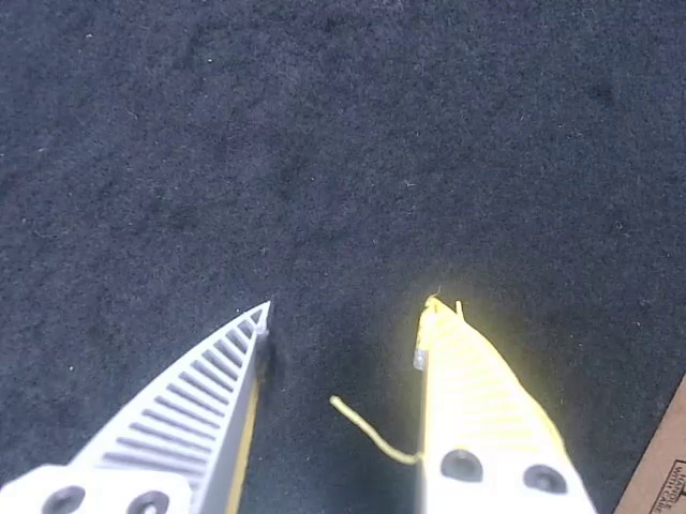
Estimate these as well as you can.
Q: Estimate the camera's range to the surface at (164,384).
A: 10.1 centimetres.
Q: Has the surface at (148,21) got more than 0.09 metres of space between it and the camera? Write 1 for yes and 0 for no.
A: 1
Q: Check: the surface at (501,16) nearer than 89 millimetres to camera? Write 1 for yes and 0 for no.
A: 0
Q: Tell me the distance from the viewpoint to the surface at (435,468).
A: 7.8 centimetres.
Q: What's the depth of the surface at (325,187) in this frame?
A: 18.3 centimetres.
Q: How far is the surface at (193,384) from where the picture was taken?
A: 10.3 centimetres.
